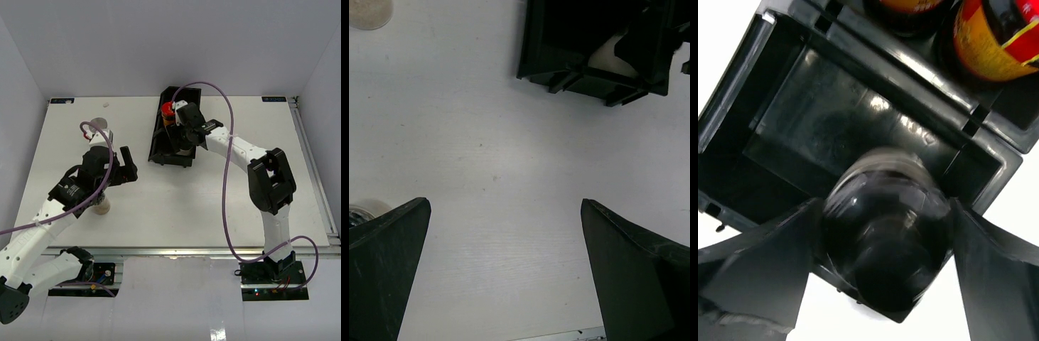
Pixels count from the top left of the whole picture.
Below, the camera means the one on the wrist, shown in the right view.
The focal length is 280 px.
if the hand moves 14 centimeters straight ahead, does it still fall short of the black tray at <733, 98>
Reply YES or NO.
NO.
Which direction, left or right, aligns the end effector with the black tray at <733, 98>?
My answer: left.
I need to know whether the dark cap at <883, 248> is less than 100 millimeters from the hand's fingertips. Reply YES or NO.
YES.
